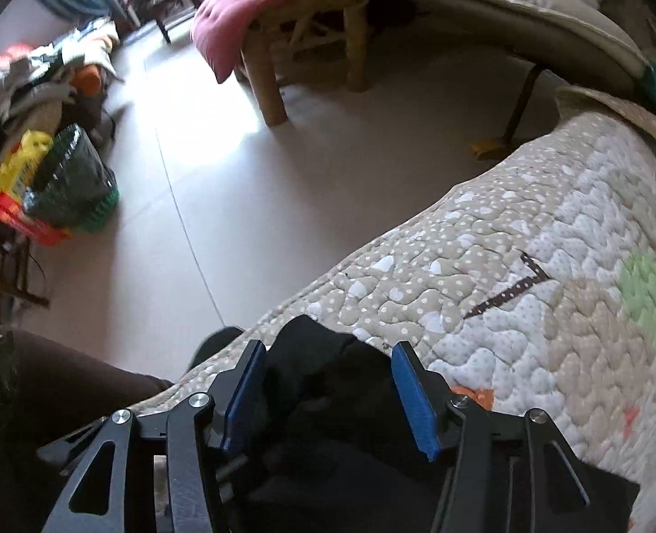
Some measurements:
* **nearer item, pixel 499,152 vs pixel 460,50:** Pixel 499,152
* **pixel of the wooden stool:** 262,74
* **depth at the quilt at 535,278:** 5.1 in
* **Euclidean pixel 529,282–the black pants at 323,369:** 4.9 in
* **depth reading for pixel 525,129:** 20.4 in
